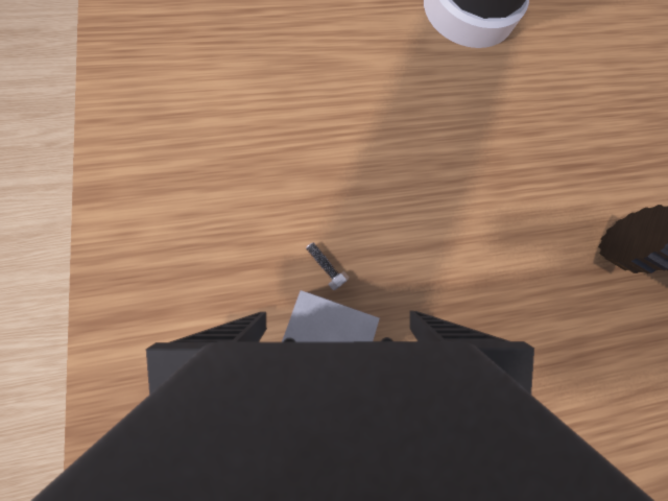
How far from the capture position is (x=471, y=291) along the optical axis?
185 millimetres

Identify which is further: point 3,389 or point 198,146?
point 3,389

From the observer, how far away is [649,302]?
0.640 ft

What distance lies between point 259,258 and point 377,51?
0.677 feet

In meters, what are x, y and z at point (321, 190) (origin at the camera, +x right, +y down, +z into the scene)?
(-0.009, -0.046, 0.191)

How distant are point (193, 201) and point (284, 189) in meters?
0.066

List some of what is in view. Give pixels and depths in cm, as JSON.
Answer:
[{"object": "bolt", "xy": [327, 266], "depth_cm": 17.1}]

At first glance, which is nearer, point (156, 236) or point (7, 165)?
point (156, 236)

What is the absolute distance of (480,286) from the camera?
0.186 m

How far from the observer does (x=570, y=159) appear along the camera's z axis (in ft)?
0.704

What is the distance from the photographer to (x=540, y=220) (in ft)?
0.659

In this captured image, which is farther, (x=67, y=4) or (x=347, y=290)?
(x=67, y=4)

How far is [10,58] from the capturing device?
95.7 cm

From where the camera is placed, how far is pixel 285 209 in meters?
0.186

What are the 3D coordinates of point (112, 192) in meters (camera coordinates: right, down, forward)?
(-0.157, -0.041, 0.178)

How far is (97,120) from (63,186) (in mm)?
1051

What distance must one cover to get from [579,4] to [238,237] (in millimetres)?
401

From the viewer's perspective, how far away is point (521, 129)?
0.216 meters
